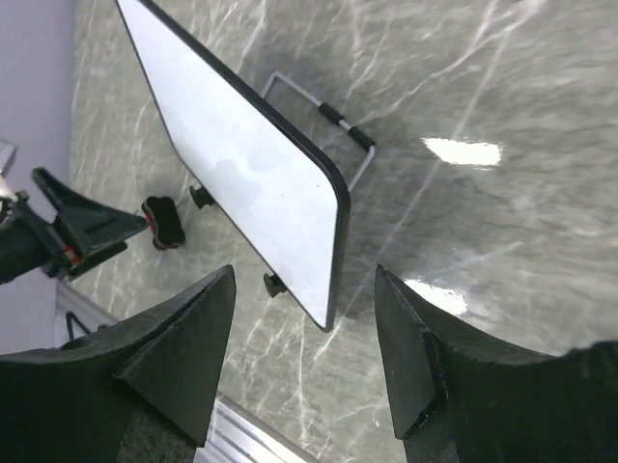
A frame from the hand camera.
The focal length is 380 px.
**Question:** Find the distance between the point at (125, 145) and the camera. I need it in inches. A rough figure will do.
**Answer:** 23 inches

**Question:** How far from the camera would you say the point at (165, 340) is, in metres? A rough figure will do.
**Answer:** 0.08 metres

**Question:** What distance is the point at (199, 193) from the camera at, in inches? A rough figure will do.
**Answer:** 17 inches

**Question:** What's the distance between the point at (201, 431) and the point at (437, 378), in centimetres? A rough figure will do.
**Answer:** 7 centimetres

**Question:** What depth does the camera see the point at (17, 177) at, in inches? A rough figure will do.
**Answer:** 26 inches

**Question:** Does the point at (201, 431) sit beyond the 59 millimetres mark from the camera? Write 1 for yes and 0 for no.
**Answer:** 1

